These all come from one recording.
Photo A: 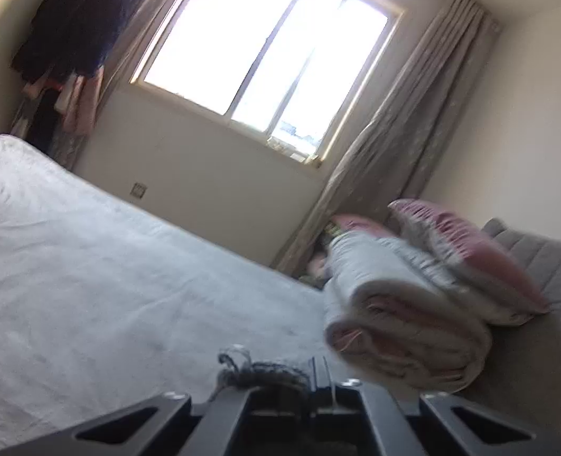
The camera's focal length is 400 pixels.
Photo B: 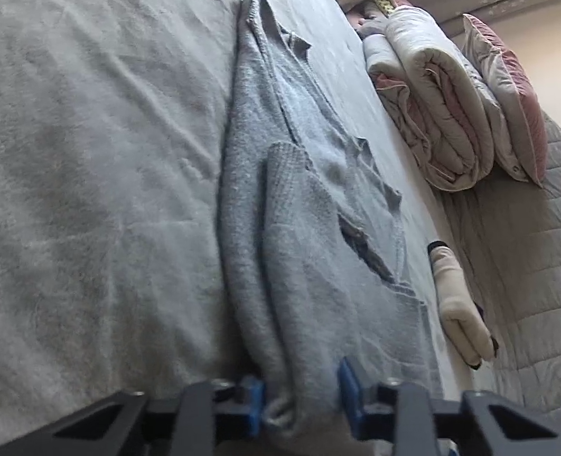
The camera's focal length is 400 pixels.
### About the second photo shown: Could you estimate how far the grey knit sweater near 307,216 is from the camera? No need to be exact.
Roughly 0.2 meters

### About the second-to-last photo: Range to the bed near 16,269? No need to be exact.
Roughly 0.6 meters

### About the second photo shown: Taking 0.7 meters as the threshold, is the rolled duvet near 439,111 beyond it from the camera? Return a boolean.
True

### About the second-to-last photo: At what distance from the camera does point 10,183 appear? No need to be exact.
Roughly 1.0 meters

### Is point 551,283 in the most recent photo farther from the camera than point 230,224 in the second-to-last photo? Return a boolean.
False

